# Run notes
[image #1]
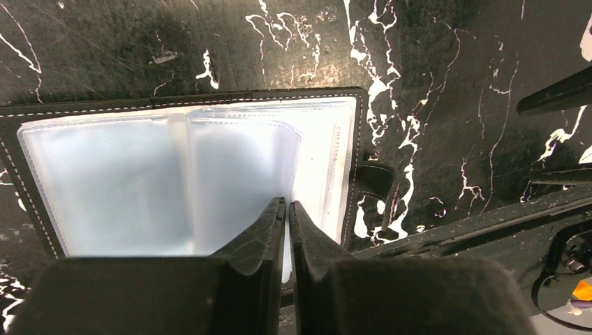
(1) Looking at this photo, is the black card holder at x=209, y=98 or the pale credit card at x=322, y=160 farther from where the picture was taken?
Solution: the pale credit card
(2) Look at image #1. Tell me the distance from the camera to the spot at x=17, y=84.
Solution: 4 inches
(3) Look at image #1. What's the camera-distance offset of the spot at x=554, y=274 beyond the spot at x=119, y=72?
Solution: 6 inches
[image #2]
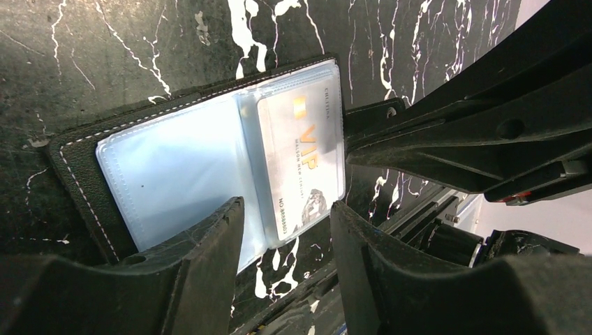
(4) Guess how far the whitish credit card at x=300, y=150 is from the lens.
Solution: 7 inches
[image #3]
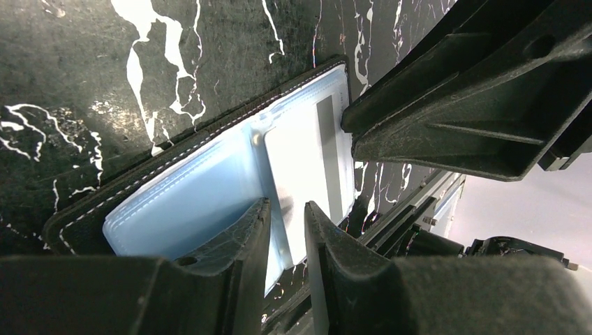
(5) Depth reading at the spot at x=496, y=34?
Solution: 5 inches
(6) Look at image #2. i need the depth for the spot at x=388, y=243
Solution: 4 inches
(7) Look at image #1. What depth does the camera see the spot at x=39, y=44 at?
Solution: 4 inches
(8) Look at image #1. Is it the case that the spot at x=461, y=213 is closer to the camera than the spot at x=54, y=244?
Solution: no
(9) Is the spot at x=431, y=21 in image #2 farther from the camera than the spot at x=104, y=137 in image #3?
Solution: yes
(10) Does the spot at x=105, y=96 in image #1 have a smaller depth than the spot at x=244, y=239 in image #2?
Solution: yes
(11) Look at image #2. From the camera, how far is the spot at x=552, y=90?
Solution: 4 inches
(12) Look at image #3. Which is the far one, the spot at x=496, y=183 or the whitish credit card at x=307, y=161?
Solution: the spot at x=496, y=183
